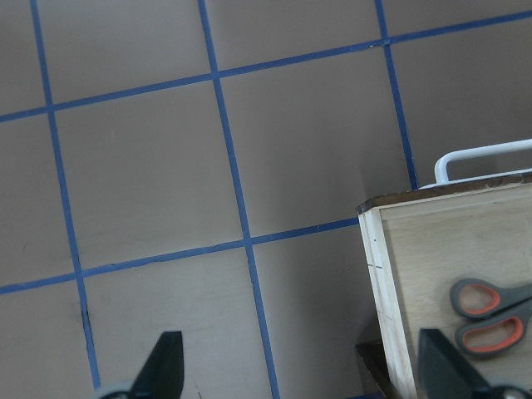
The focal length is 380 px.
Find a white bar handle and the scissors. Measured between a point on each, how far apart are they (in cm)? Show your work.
White bar handle: at (499, 149), depth: about 39.1 cm
Scissors: at (499, 311), depth: about 39.7 cm
Difference across the image: about 16.7 cm
Depth difference = 39.7 - 39.1 = 0.6 cm
Total distance = sqrt(difference across the image^2 + depth difference^2) = sqrt(16.7^2 + 0.6^2) = 16.7 cm
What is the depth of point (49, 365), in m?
0.533
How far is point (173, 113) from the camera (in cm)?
54.4
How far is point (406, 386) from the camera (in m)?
0.352
